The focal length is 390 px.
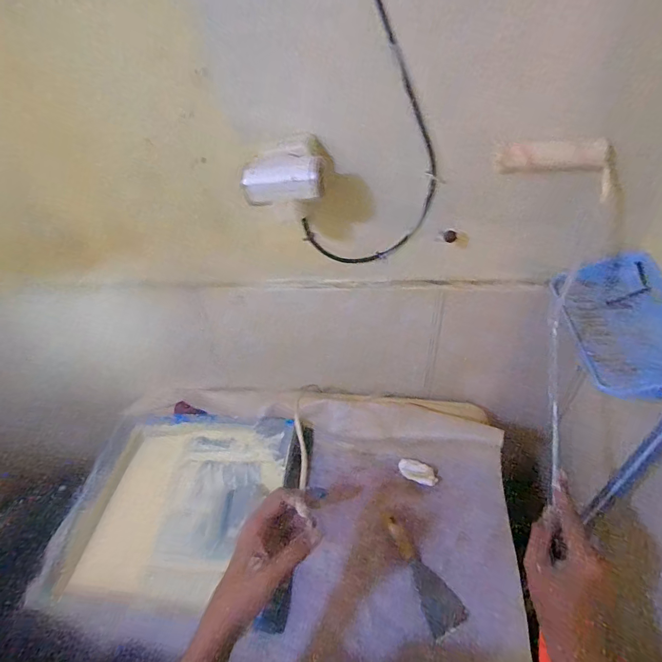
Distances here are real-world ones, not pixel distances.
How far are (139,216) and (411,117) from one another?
376mm

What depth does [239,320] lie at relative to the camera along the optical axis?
68.2cm

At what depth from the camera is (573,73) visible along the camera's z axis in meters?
0.402

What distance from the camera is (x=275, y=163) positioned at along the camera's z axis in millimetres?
425

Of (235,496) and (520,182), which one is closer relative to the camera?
(520,182)

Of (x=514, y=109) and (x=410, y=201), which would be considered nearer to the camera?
(x=514, y=109)

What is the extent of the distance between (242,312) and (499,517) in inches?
20.31

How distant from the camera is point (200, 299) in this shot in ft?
2.146

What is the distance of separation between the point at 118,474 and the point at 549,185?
77.2 cm

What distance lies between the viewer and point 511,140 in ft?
1.462

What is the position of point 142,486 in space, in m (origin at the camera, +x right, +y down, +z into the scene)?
(-0.315, 0.260, 0.661)

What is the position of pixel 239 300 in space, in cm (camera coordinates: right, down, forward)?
(-15.3, -5.1, 65.7)

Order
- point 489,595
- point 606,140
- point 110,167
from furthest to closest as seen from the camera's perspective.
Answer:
point 489,595 → point 110,167 → point 606,140

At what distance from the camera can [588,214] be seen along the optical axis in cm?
45.6

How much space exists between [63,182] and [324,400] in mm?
498

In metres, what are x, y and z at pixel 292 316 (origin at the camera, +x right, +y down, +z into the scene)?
(-0.065, -0.024, 0.669)

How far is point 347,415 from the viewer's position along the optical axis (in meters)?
0.703

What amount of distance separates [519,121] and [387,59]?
0.525 feet

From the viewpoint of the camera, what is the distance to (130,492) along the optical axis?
2.146 feet

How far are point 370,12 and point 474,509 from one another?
2.135 ft

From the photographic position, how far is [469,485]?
613 mm

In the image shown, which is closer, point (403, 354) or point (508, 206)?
point (508, 206)

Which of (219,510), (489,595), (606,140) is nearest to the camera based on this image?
(606,140)
